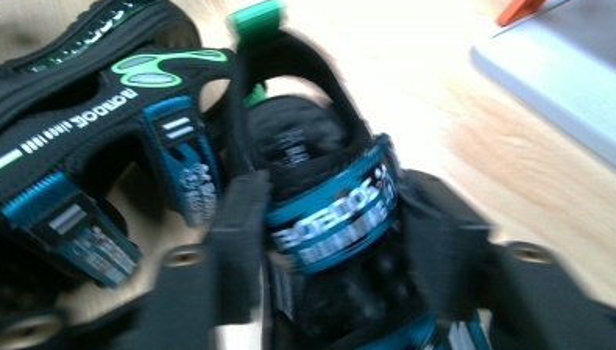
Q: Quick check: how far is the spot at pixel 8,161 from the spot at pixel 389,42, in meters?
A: 0.233 meters
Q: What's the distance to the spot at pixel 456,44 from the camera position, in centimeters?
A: 24.7 centimeters
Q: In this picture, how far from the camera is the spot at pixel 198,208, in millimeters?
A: 156 millimeters
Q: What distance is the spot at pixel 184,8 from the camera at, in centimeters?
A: 29.3 centimeters
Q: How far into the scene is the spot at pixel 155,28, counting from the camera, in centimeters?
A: 17.0 centimeters
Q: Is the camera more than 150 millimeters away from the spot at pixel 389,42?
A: yes
